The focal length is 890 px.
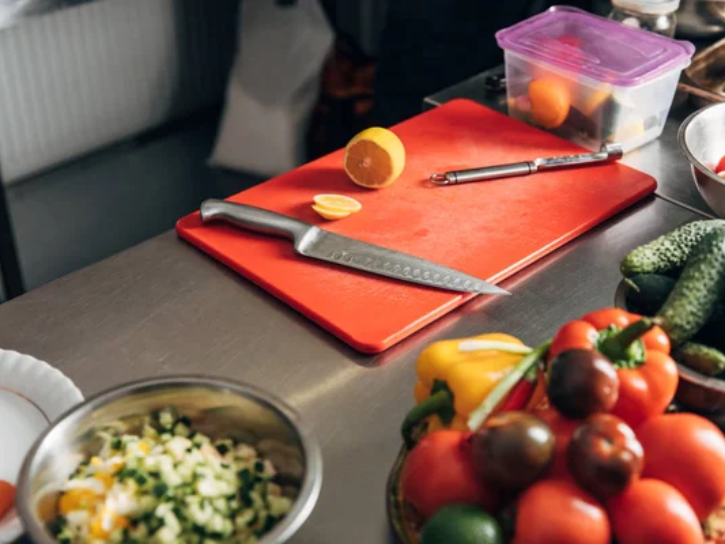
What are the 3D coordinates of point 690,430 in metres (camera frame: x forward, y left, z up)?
(0.63, -0.23, -0.11)

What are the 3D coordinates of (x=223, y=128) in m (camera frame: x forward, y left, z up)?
(2.74, 0.43, 0.44)

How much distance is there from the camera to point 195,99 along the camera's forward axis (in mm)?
2992

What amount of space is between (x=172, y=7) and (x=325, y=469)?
7.43ft

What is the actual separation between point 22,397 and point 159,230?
1752mm

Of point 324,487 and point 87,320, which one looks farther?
point 87,320

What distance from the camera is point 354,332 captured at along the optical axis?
96cm

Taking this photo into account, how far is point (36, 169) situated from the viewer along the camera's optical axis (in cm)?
268

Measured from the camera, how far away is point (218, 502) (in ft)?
2.14

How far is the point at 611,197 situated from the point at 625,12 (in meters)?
0.44

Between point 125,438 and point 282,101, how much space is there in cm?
202

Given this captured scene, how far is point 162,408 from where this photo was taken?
0.72 m

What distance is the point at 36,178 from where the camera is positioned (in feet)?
8.81

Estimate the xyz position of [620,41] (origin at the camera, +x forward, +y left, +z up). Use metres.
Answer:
(1.35, -0.39, 0.35)

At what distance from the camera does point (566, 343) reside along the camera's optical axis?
2.19ft

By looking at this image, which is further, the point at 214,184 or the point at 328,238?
the point at 214,184

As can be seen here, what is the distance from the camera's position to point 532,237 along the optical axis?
44.2 inches

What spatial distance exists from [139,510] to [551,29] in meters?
1.06

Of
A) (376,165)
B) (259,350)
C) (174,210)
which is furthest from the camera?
(174,210)

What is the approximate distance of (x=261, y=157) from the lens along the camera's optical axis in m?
2.71

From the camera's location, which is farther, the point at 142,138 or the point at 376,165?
the point at 142,138

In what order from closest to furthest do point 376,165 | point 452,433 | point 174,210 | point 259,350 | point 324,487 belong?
point 452,433, point 324,487, point 259,350, point 376,165, point 174,210

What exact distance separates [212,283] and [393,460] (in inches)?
13.8
